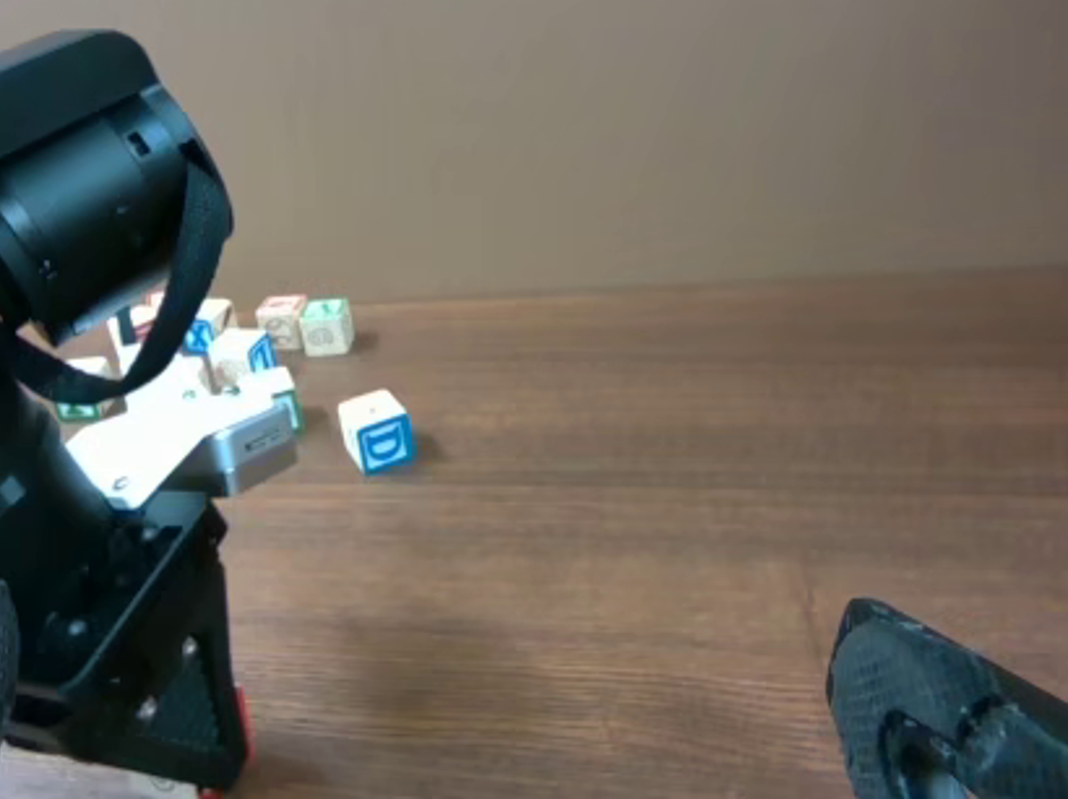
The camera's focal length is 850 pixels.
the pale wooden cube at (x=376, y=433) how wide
About 0.036 m across.
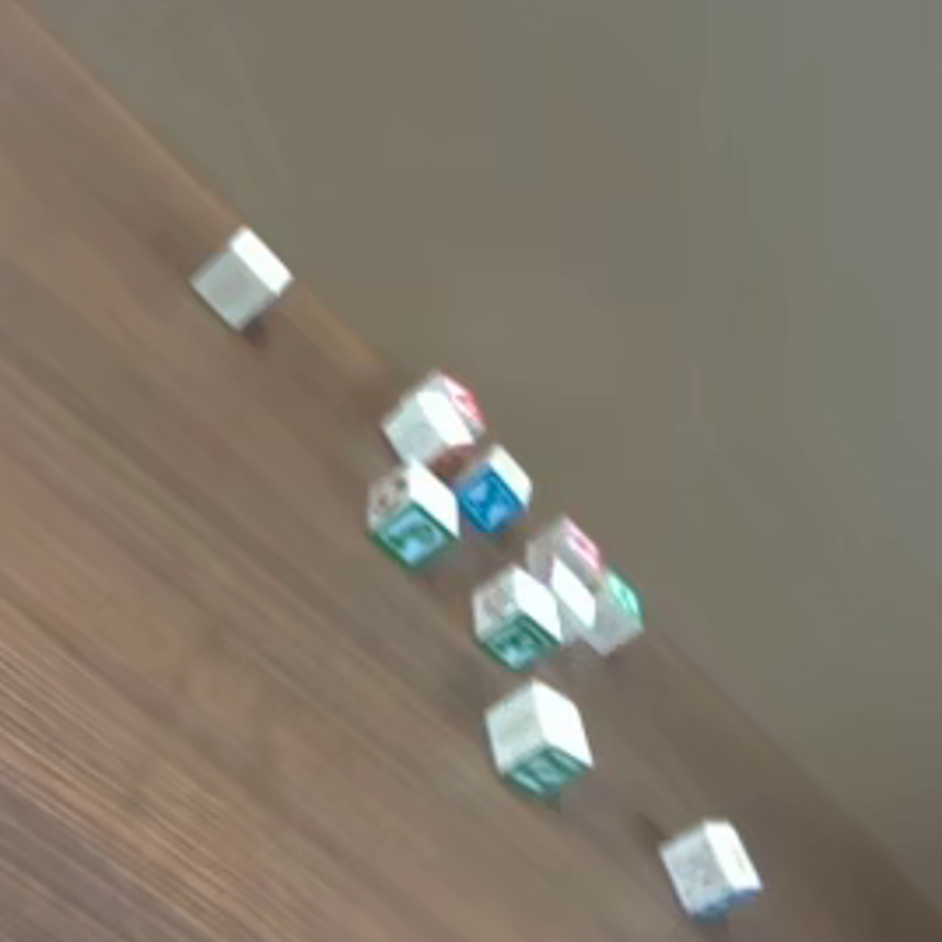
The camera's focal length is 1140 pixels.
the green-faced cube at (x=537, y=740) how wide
About 0.040 m across.
